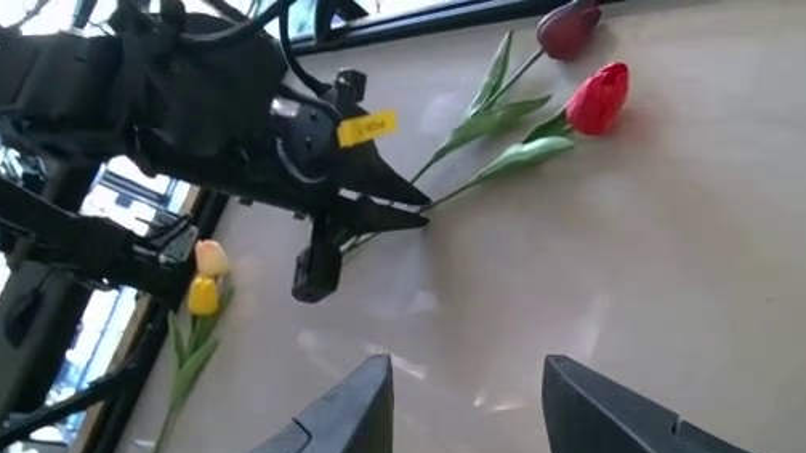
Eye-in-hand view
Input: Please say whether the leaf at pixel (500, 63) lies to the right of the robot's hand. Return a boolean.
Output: True
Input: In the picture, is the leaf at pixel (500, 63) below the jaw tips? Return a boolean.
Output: False
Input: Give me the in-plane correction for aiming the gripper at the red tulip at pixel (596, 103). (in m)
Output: Right: 0.092 metres; up: 0.051 metres
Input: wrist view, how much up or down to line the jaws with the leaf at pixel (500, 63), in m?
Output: Up: 0.080 metres
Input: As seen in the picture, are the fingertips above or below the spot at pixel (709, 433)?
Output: Above
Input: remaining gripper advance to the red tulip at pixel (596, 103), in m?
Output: 0.243 metres
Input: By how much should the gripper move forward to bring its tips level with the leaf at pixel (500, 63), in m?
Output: 0.370 metres
